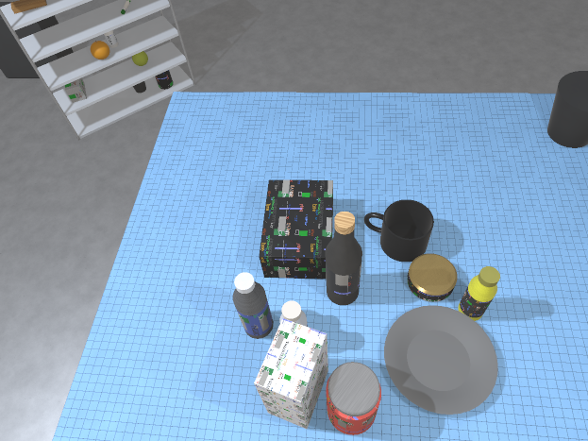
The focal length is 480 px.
1. When you look at this picture and think about how far things are from the camera, which would you say is nearer, the jar at pixel x=353, y=398 or the plate at pixel x=441, y=360?
jar
2. Along the viewing direction, how far away is the can at pixel x=431, y=278 in centimetres? Digits only.
84.9
3. Between the mug at pixel x=404, y=225 and the spot at x=311, y=368, which is further from where the shot was taken?
mug at pixel x=404, y=225
4. Work out how far the spot at x=377, y=383 is from the camera's viewpoint. [centimetres] Digits only.
66.1
5. Depth ordering question: the spot at x=199, y=86 in front of the spot at x=443, y=374 relative to the camera? Write 1 for yes and 0 for no.
0
